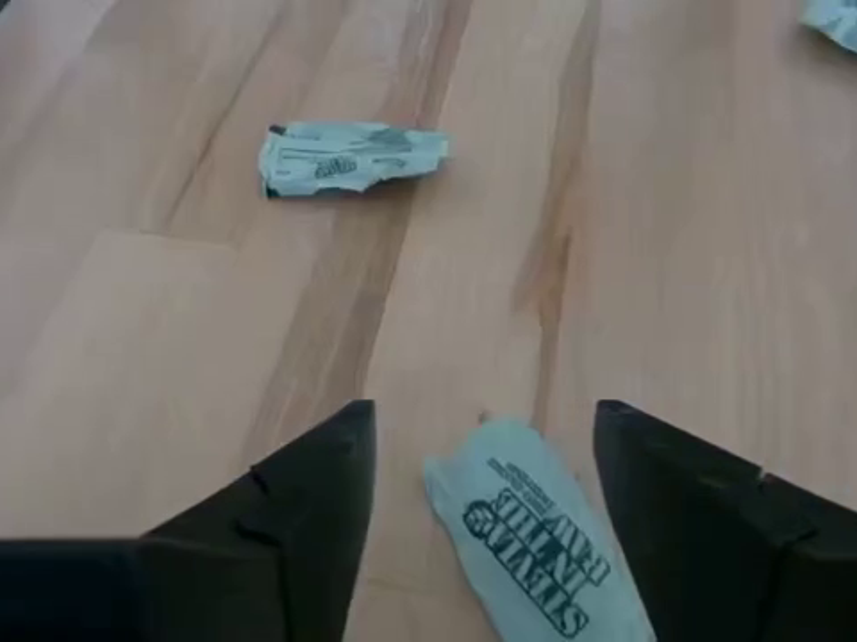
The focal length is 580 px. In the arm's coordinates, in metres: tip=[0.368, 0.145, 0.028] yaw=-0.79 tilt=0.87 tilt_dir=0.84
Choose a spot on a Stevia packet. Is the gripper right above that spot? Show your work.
Stevia packet: at (538, 525)
Spot straight below the gripper: (481, 459)
Error right in the image ≈ 0.012 m
Error up in the image ≈ -0.015 m
Image right, in the arm's axes = (cos(yaw), sin(yaw)) = (cos(-0.79), sin(-0.79)) = (0.704, -0.710)
Image up, in the arm's axes = (-sin(yaw), cos(yaw)) = (0.710, 0.704)
Move = error right × image right + error up × image up = 0.012 × (0.704, -0.710) + (-0.015) × (0.710, 0.704) = (-0.002, -0.019) m
New position = tip + move = (0.368, 0.145) + (-0.002, -0.019) = (0.366, 0.126) m
Length of the move = √((-0.002)² + (-0.019)²) = 0.019 m
Lined up (within 0.02 m)? 0.019 < 0.02, so yes
